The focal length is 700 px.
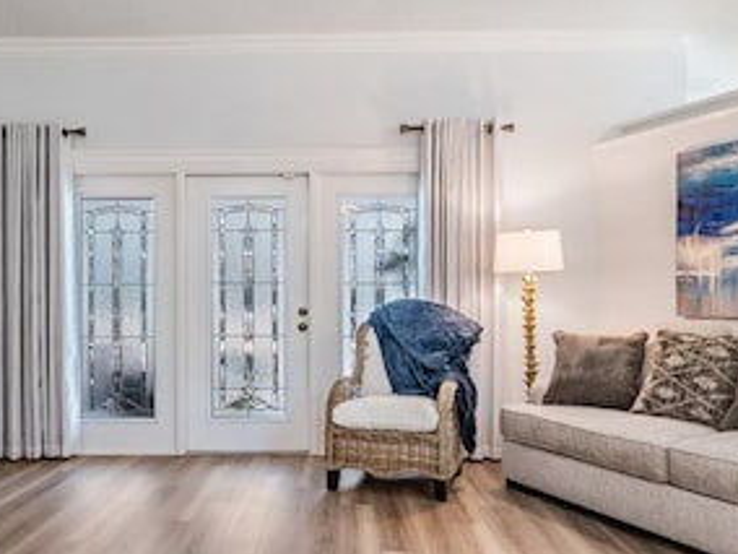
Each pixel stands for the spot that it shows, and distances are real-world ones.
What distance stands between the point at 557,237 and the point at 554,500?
1.62 meters

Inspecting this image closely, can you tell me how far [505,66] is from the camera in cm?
514

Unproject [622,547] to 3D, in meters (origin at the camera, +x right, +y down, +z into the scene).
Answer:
(1.11, 1.20, 3.05)

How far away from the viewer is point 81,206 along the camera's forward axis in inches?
198

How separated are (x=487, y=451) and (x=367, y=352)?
44.3 inches

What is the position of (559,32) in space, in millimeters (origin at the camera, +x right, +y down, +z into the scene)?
(1301, -1648, 5093)

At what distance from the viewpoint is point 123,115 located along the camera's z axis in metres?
5.01

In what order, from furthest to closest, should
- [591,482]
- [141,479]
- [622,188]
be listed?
[622,188], [141,479], [591,482]

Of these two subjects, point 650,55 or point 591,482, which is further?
point 650,55

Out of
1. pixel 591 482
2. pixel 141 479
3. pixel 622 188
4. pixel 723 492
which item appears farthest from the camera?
pixel 622 188

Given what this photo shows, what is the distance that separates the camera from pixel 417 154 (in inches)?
198

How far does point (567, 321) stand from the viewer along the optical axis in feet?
16.5

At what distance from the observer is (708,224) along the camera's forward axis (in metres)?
4.34

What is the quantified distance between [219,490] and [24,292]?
2025 mm

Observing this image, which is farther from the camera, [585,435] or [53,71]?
[53,71]

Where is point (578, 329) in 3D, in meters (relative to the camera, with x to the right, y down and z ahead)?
(1.47, 0.39, 5.04)

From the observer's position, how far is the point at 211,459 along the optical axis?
475 centimetres

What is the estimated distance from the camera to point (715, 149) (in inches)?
170

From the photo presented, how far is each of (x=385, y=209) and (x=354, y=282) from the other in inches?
22.3

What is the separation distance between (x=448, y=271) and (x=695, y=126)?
173cm

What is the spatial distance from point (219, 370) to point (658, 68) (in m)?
3.75

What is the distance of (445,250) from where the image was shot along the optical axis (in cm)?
490

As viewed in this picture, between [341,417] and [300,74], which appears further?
[300,74]
